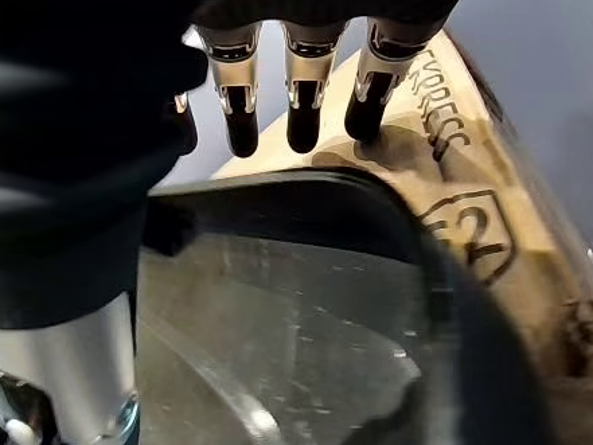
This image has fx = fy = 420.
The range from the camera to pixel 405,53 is 4.9 in.
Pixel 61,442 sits 3.3 in from the camera.
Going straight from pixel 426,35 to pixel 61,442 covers 5.1 in.
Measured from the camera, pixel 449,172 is 5.0 in away.
